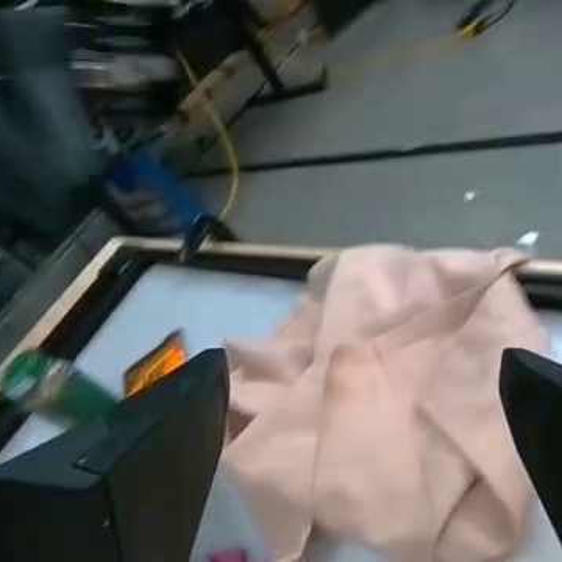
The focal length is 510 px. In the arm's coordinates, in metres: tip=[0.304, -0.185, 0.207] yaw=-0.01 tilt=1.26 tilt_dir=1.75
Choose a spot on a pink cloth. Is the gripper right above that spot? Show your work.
Pink cloth: pixel (392, 408)
Going straight down, the gripper lands: below the picture
Gap right in the picture ≈ -0.066 m
Gap up in the picture ≈ 0.128 m
Picture right, in the arm's axes = (cos(yaw), sin(yaw)) = (cos(-0.01), sin(-0.01)) = (1.000, -0.010)
Picture up, in the arm's axes = (-sin(yaw), cos(yaw)) = (0.010, 1.000)
Move = gap right · picture right + gap up · picture up = -0.066 · (1.000, -0.010) + 0.128 · (0.010, 1.000) = (-0.065, 0.129) m
Target = tip + move = (0.304, -0.185) + (-0.065, 0.129) = (0.239, -0.056) m
Distance to move = √((-0.065)² + 0.129²) = 0.144 m
Lined up (within 0.02 m)? 0.144 ≥ 0.02, so no
